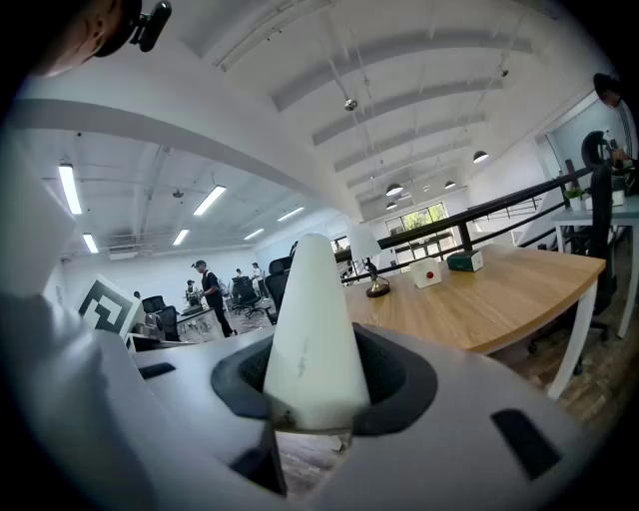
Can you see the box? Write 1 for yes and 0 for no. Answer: 1
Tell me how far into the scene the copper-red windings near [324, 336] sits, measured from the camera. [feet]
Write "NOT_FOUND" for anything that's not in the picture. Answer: NOT_FOUND
